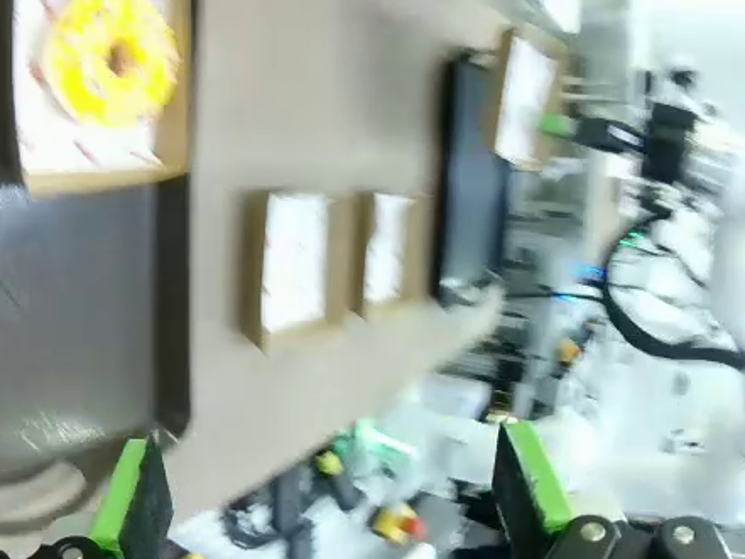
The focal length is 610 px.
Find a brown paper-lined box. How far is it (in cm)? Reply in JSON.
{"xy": [264, 206], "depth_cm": 52.5}
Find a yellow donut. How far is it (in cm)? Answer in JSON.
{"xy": [110, 58], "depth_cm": 35.1}
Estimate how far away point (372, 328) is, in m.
0.744
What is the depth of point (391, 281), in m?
0.762
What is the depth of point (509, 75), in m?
0.579
